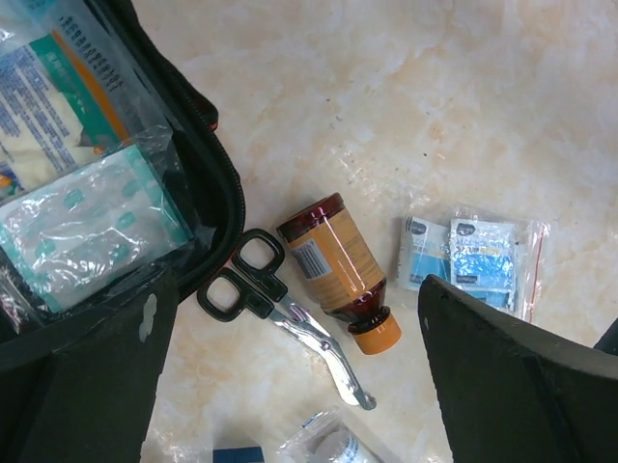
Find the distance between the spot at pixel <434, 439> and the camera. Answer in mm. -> About 300 millimeters.
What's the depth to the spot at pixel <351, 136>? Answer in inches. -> About 11.5 inches.
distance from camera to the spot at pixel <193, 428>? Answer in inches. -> About 10.4 inches.
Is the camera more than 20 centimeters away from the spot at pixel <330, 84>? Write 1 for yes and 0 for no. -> 1
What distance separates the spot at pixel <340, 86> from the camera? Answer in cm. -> About 29.1 centimeters.
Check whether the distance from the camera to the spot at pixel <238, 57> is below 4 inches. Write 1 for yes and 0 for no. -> 0
